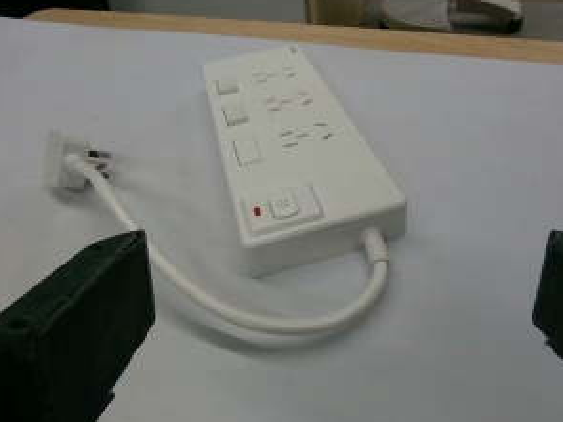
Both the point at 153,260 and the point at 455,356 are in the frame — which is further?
the point at 153,260

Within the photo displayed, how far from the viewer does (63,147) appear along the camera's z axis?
263 mm

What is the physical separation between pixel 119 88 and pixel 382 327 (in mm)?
328

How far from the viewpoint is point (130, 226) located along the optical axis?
0.695 feet

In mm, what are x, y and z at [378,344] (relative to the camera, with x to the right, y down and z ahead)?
(43, 59, 180)

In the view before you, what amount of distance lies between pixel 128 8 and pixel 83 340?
1906 mm

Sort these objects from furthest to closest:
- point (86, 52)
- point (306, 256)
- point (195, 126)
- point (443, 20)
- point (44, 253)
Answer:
point (443, 20) → point (86, 52) → point (195, 126) → point (44, 253) → point (306, 256)

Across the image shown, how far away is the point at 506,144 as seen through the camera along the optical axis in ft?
0.868

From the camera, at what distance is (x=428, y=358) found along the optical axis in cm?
17.2

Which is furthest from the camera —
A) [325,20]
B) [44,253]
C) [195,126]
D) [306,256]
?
[325,20]

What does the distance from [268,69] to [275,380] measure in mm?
238

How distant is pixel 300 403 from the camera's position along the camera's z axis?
16.7 centimetres

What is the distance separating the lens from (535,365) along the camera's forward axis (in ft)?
0.534

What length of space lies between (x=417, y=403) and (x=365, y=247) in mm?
77

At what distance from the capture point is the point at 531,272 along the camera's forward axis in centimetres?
19.5

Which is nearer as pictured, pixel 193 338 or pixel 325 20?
pixel 193 338

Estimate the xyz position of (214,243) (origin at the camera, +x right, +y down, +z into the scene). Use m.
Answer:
(-0.037, 0.018, 0.237)

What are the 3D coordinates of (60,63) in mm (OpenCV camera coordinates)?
(-234, -155, 453)

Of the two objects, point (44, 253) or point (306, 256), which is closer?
point (306, 256)

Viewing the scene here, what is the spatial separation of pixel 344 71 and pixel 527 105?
0.491 ft

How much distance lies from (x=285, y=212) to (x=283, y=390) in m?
0.082

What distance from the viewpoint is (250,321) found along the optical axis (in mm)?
177

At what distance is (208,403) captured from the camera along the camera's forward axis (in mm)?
172
